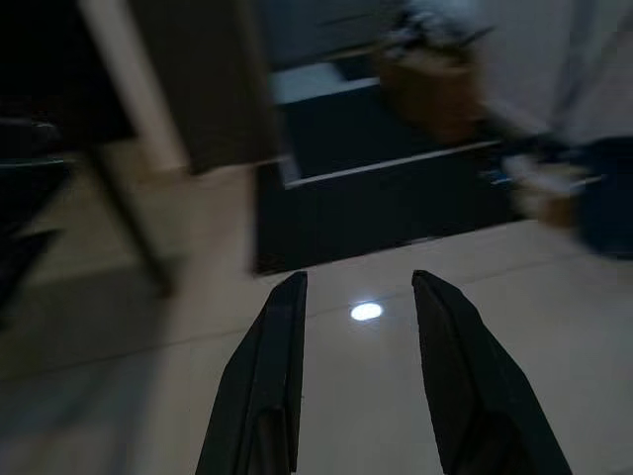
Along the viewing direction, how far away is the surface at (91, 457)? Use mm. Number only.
903

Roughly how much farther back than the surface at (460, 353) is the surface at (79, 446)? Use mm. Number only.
853

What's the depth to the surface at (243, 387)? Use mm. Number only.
69

